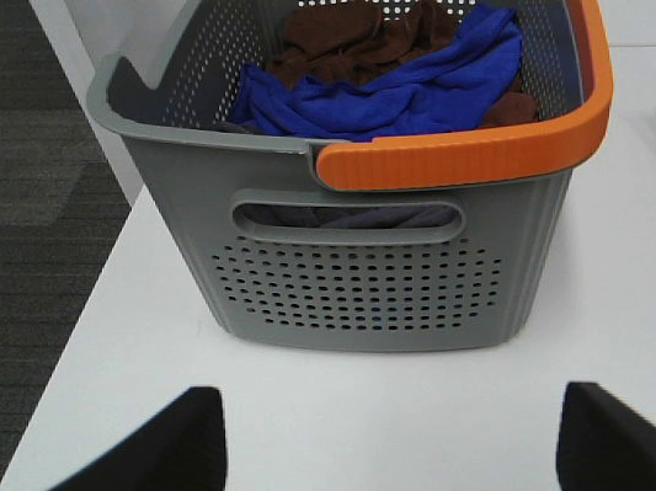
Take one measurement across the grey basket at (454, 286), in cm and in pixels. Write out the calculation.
Physical size ≈ 29.4 cm
Edge pixels: (106, 58), (519, 329)
Size in pixels = √((519 - 106)² + (329 - 58)²) = 494 px
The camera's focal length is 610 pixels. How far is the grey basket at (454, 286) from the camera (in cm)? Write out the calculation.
Distance from the camera = focal length · physical size / size in pixels = 610 · 29.4 / 494 = 36.3 cm
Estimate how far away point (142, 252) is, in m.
0.503
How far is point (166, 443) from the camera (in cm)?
9.3
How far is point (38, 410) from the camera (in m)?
0.408
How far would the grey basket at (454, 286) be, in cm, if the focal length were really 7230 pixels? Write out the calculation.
Distance from the camera = focal length · physical size / size in pixels = 7230 · 29.4 / 494 = 430.3 cm
